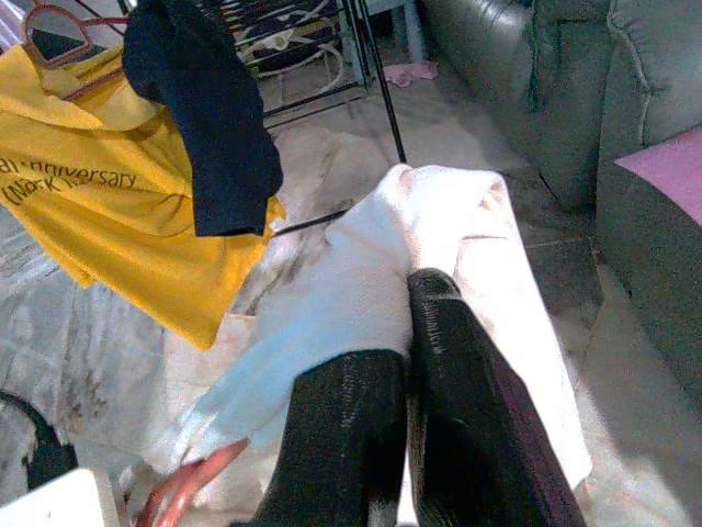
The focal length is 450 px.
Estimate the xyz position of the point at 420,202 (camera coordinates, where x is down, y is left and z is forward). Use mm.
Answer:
(-15, -19, 118)

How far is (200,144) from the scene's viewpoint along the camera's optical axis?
584 millimetres

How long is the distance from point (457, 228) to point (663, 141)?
0.611 meters

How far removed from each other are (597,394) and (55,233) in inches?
35.15

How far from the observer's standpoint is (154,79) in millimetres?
545

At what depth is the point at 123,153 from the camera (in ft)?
2.070

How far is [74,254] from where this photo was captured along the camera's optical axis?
1.994 feet

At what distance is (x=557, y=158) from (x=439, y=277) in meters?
0.983

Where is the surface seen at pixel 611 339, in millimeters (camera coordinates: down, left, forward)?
(148, -489, 834)

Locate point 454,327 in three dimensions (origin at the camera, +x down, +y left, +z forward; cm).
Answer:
(1.0, -1.6, 6.7)

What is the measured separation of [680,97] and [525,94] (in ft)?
1.390

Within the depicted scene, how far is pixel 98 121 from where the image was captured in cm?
57.7

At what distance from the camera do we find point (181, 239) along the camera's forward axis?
0.750 m

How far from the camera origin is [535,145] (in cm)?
103.1

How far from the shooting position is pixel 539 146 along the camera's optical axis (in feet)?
3.348

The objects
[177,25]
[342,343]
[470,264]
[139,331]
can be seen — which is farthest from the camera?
[139,331]

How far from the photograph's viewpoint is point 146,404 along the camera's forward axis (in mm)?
1033

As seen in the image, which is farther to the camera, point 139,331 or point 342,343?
point 139,331

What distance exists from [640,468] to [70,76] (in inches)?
39.34

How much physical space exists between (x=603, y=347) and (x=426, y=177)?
854 mm

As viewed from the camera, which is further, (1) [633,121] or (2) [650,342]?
(2) [650,342]

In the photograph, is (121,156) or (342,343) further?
(121,156)

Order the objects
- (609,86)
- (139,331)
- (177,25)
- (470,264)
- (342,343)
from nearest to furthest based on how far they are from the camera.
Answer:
1. (342,343)
2. (470,264)
3. (177,25)
4. (609,86)
5. (139,331)
